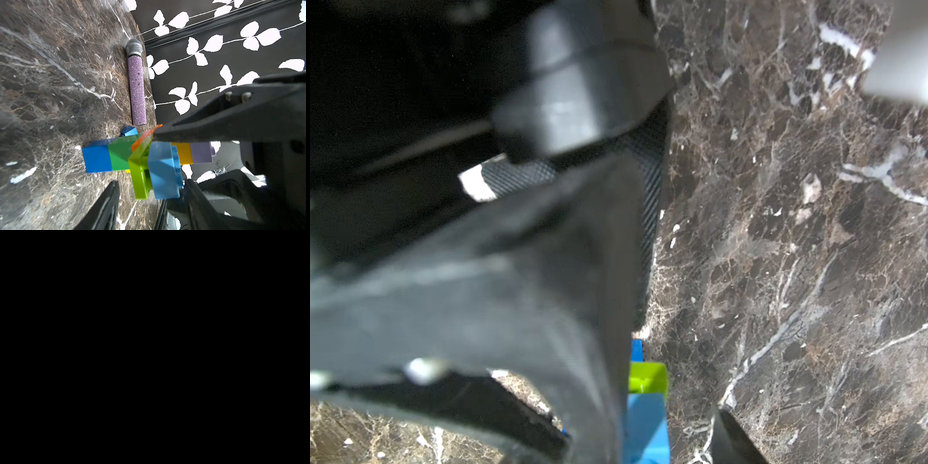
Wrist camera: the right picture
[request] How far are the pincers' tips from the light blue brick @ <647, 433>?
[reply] The light blue brick @ <647, 433> is 0.9 cm away.
